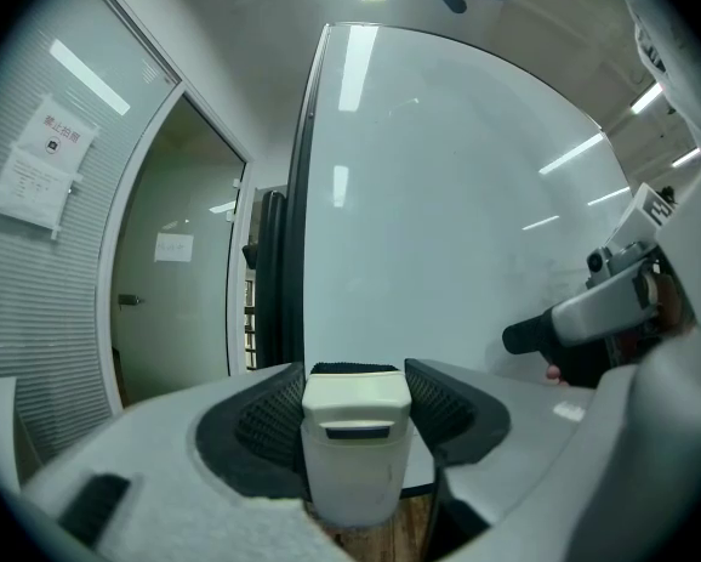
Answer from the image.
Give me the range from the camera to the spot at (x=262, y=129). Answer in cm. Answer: It's roughly 136.9 centimeters from the lens.
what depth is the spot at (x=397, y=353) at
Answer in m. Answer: Close to 0.148 meters.
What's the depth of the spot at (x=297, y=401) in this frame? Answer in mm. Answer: The spot at (x=297, y=401) sits about 78 millimeters away.
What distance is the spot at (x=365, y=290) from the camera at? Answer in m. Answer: That's 0.152 meters.
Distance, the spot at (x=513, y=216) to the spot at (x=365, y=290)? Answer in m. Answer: Estimated: 0.191 meters.
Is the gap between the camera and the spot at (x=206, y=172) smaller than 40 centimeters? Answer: No
